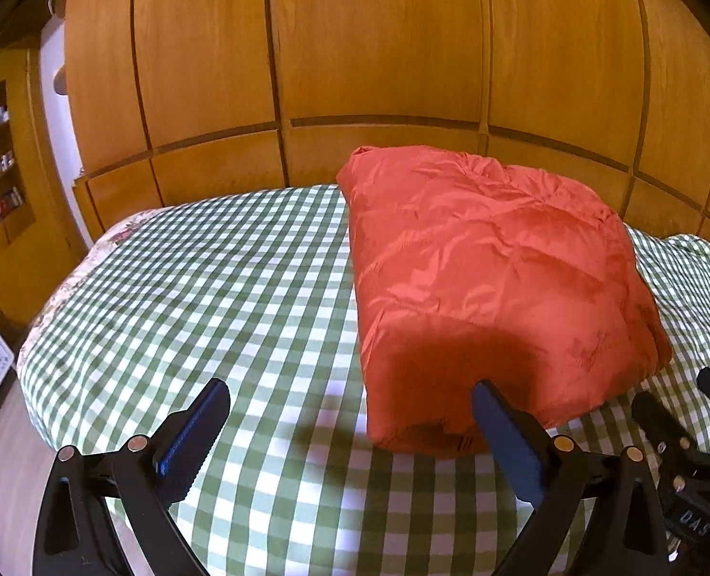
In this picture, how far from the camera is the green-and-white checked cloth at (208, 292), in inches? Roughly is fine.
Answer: roughly 12 inches
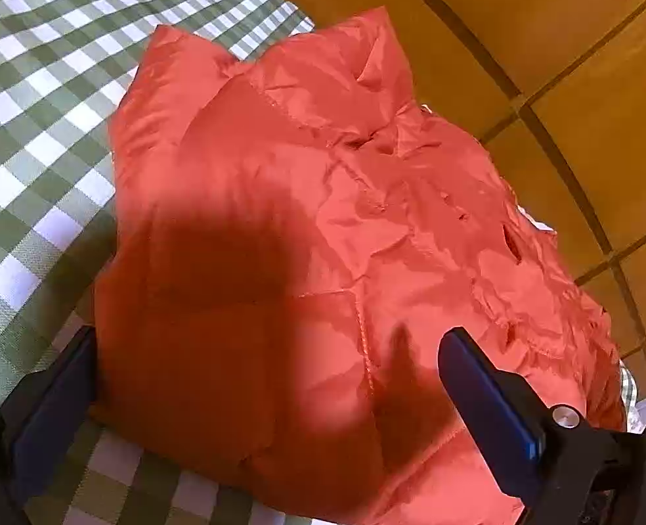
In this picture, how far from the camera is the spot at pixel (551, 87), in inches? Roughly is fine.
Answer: roughly 18 inches
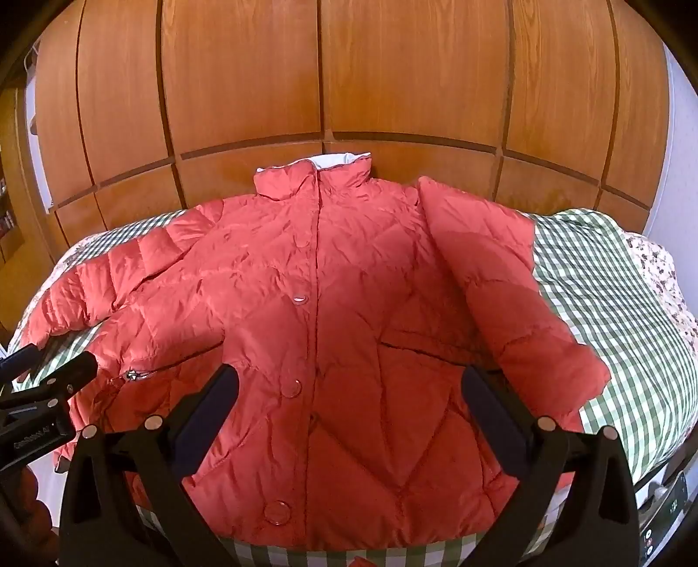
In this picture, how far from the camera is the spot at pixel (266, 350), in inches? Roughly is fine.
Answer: roughly 8 inches
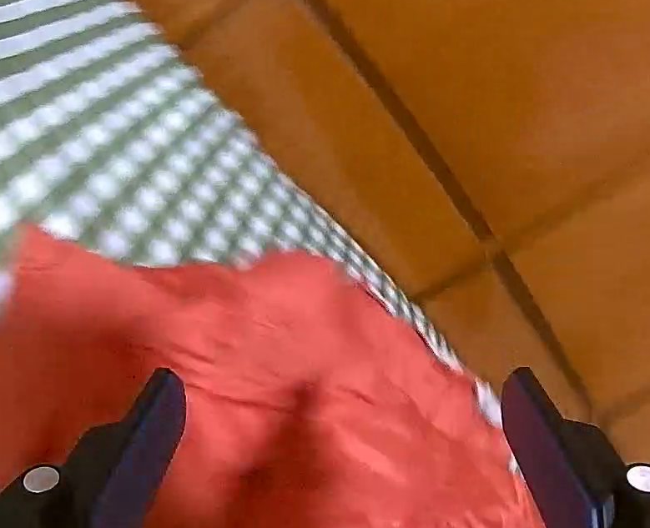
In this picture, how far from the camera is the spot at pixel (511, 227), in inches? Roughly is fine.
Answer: roughly 22 inches
